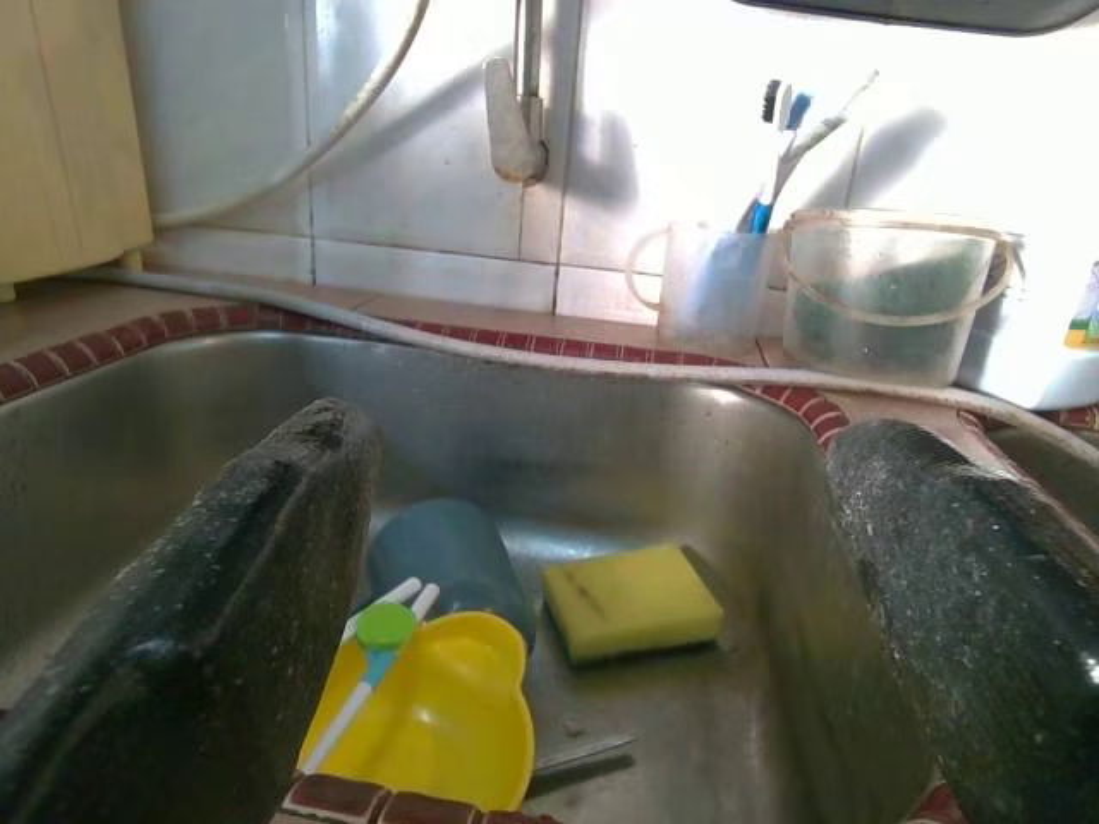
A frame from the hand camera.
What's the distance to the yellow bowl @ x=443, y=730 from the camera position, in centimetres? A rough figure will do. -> Maybe 29 centimetres.
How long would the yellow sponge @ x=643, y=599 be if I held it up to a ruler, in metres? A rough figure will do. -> 0.09 metres.
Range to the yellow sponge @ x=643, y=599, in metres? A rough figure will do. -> Roughly 0.41 metres from the viewpoint.
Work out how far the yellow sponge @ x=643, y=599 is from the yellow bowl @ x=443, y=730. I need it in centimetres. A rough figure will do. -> Best guess: 16 centimetres.
